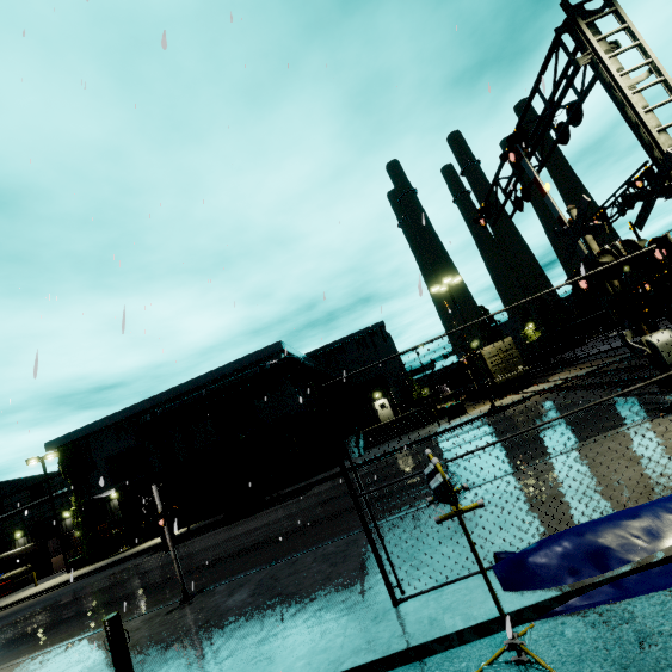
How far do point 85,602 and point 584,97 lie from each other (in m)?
25.1

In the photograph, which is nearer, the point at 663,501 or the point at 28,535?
the point at 663,501

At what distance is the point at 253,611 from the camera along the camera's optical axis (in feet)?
21.4

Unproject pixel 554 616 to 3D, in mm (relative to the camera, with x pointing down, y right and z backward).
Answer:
(2801, 2170, -3668)

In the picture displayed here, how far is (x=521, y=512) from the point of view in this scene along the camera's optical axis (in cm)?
616

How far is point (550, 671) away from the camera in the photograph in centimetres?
297

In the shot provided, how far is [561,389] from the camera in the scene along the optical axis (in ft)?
66.3

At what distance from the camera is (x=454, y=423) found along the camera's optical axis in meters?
25.2

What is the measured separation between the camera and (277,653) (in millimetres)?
4781

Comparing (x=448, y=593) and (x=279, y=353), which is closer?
(x=448, y=593)

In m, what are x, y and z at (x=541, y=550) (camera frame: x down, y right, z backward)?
(2.46, 2.33, -4.23)

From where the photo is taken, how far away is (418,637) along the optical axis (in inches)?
155

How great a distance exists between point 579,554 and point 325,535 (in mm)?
8222

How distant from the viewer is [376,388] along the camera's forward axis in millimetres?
43107

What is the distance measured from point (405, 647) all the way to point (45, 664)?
9551 millimetres

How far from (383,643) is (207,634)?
3952 mm

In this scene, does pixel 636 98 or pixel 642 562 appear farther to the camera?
pixel 636 98

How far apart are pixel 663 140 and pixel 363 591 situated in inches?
405

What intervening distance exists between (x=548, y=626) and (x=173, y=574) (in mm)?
14725

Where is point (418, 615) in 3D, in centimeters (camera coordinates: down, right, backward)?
(333, 98, -437)

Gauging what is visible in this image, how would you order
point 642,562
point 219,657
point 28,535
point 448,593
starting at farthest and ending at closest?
1. point 28,535
2. point 219,657
3. point 448,593
4. point 642,562

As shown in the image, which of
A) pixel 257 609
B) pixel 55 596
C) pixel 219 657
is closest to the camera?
pixel 219 657

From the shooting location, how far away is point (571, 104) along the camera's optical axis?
10.6 meters
